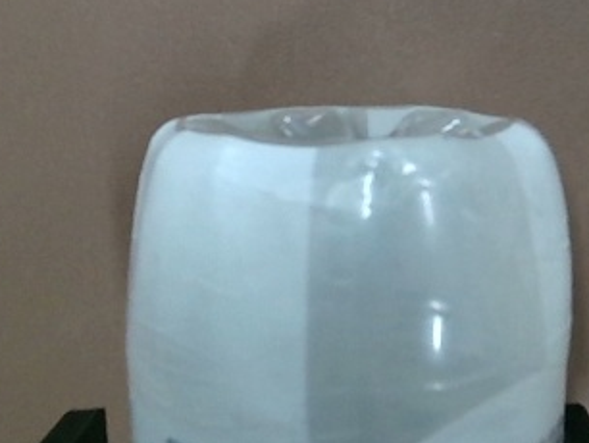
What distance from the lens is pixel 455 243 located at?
119mm

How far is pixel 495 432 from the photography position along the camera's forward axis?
0.12 m

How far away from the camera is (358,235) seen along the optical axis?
0.12 metres

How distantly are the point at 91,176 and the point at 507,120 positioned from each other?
0.10 metres

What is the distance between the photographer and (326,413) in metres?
0.12

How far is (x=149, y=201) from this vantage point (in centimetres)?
12.8

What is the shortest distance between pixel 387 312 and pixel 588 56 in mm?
73

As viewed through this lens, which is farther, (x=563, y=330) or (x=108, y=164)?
(x=108, y=164)

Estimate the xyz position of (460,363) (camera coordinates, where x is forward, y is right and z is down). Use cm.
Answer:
(11.9, 2.7, 2.2)

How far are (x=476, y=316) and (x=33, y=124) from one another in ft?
0.38

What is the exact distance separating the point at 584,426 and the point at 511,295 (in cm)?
3.2

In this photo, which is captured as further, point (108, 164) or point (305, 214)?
point (108, 164)

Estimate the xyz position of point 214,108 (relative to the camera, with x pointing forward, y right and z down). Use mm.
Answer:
(169, -18, -26)

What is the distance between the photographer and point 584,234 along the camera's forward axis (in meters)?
0.15

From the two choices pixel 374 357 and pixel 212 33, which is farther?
pixel 212 33

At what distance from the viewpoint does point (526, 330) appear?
0.410 ft

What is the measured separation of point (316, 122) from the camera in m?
0.16

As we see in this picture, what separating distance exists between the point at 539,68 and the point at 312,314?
7.4cm

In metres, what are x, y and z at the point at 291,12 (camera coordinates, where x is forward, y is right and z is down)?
(0.159, -0.001, -0.045)

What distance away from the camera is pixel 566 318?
0.447 ft

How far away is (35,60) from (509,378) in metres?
0.13
